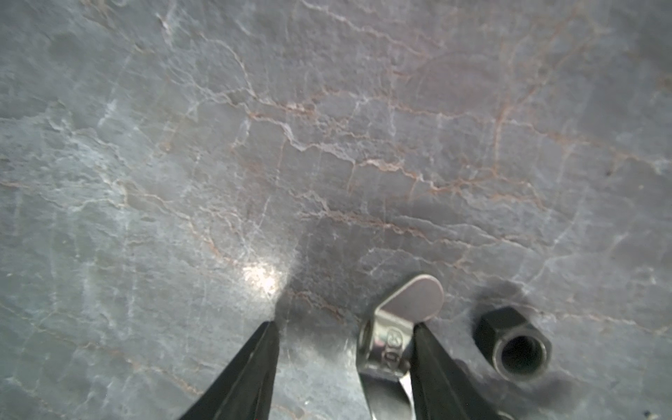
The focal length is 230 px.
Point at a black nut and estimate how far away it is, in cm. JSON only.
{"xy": [512, 343], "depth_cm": 8.9}
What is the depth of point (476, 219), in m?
0.091
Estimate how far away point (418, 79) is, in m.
0.086
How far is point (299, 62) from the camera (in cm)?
8.8
